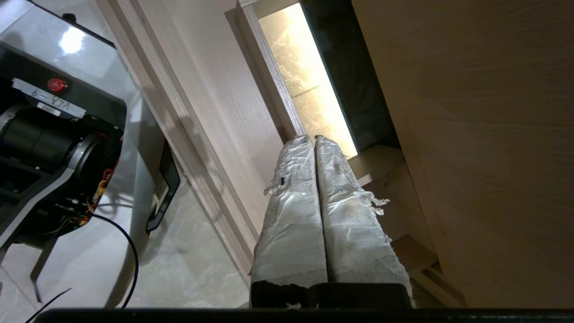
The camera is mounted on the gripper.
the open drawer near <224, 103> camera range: 56 centimetres
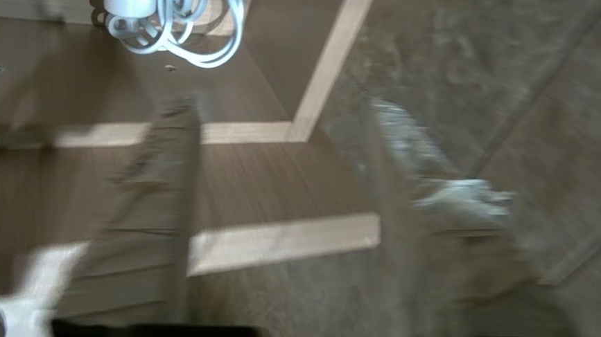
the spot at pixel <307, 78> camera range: 31 centimetres
